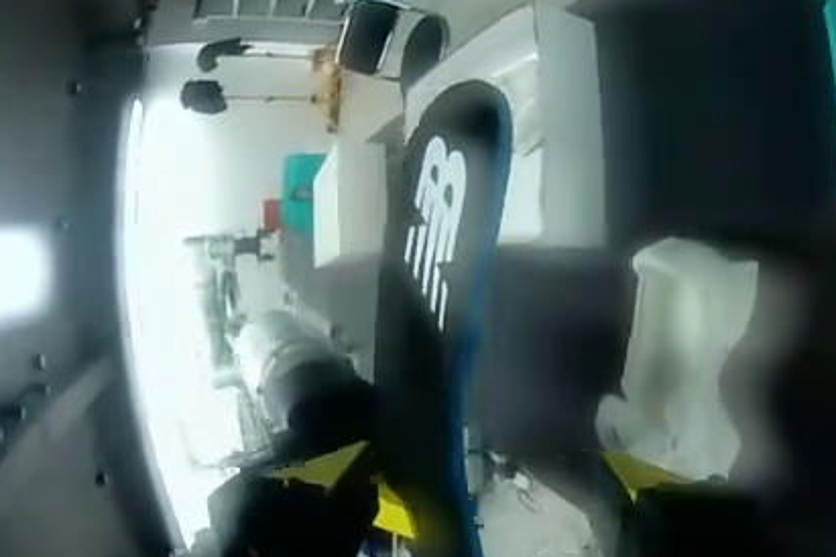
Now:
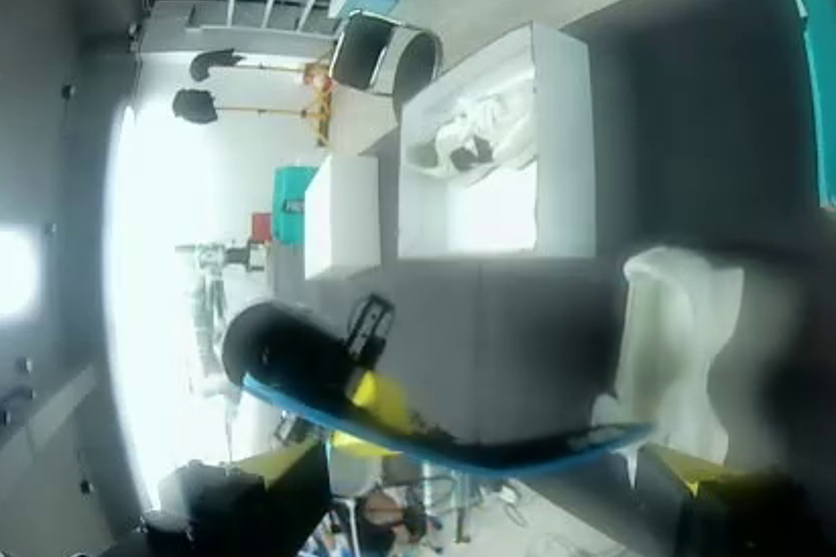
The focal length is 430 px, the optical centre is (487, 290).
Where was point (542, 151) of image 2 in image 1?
[548, 136]
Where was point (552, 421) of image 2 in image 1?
[558, 420]
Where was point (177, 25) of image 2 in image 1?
[183, 17]
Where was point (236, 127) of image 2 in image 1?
[245, 115]
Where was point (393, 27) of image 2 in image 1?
[399, 11]
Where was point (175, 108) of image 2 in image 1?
[184, 100]
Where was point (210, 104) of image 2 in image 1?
[218, 94]
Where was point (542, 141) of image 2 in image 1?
[547, 125]
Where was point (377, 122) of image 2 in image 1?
[385, 107]
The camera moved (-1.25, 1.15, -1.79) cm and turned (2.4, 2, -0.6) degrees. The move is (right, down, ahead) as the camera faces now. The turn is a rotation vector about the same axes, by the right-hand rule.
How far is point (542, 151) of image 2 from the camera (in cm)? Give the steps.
In image 1: (548, 136)
Lens distortion: too large to triangulate
Depth ≈ 45.8 cm
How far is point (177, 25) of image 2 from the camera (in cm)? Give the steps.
In image 1: (183, 17)
Lens distortion: too large to triangulate
Depth ≈ 317.7 cm
